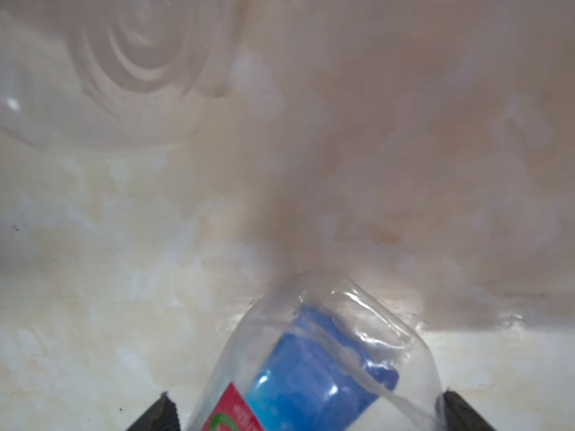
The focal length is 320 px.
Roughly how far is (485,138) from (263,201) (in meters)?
0.07

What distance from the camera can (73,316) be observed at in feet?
0.53

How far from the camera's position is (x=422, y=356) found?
11.3 cm

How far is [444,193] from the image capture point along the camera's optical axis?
9.7 cm

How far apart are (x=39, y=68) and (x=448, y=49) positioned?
0.14 m

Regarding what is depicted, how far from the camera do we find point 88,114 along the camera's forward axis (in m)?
0.13

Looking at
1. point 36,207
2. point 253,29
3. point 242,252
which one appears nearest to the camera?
point 253,29

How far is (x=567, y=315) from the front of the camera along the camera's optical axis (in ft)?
0.31

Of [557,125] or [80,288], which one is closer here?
[557,125]

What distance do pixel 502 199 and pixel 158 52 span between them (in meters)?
0.12

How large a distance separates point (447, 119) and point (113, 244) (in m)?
0.14

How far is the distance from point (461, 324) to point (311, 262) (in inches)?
2.19

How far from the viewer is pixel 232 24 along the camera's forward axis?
0.335 feet

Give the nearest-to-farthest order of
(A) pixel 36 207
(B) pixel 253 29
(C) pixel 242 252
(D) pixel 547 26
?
(D) pixel 547 26, (B) pixel 253 29, (C) pixel 242 252, (A) pixel 36 207

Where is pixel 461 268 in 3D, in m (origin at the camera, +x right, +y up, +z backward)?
(0.057, -0.016, -0.101)

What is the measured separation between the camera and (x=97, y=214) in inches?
5.51

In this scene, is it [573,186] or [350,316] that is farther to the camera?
[350,316]

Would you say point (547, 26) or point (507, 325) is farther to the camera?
point (507, 325)

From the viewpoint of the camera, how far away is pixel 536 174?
0.289 feet

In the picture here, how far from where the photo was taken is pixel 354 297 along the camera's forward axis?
115mm

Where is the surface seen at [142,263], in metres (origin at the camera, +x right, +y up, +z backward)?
(-0.061, -0.020, -0.140)

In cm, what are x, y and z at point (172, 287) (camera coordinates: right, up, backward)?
(-4.9, -2.9, -13.9)
